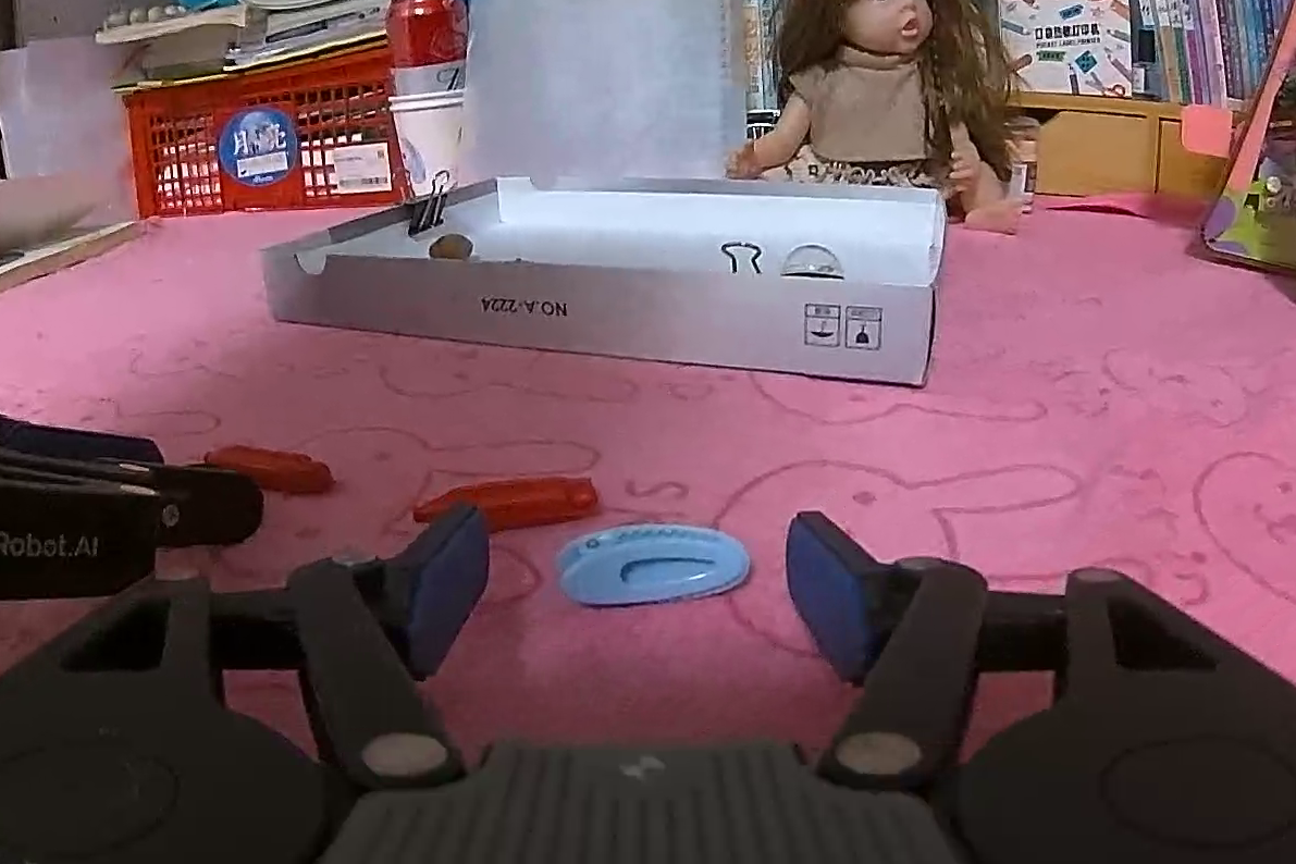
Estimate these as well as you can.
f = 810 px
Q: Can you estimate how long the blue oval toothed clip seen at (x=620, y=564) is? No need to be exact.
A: 4 centimeters
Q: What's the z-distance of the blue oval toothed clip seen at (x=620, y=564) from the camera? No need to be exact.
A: 17 centimeters
